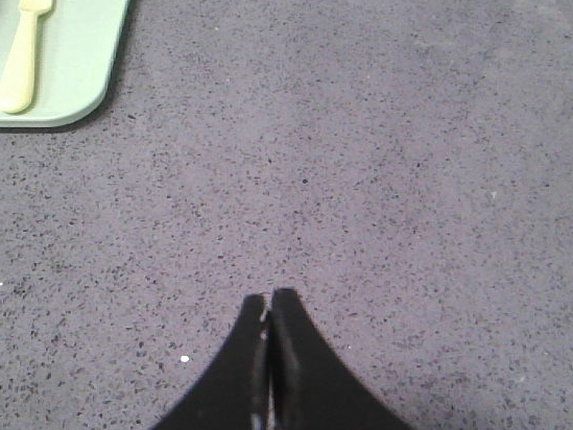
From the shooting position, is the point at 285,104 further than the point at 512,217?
Yes

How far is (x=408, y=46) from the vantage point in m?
0.396

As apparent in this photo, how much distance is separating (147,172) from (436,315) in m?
0.182

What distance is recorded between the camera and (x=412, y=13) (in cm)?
42.2

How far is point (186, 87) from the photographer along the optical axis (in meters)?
0.356

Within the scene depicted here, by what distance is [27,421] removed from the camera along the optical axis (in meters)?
0.226

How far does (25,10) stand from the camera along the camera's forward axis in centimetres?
39.2

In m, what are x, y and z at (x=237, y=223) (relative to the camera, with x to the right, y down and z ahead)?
(-0.028, 0.005, 0.291)

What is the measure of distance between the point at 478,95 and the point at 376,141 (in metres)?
0.090

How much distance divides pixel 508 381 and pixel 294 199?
14.1 centimetres

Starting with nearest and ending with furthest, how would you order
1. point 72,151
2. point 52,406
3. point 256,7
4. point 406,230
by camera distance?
point 52,406 → point 406,230 → point 72,151 → point 256,7

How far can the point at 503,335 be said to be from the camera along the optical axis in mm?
261

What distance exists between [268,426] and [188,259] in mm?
203

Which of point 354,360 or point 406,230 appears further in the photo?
point 406,230

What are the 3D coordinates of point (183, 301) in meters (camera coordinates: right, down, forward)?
(-0.053, 0.044, 0.262)

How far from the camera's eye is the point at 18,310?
0.255 m

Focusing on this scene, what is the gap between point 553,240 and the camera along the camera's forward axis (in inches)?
11.65

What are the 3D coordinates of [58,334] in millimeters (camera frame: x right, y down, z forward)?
(-110, 58, 249)

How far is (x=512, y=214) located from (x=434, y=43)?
16.3 centimetres

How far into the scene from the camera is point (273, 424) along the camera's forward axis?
0.310ft

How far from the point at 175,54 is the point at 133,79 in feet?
0.131

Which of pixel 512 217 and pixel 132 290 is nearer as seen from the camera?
pixel 132 290

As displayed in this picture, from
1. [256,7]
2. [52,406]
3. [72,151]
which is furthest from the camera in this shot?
[256,7]
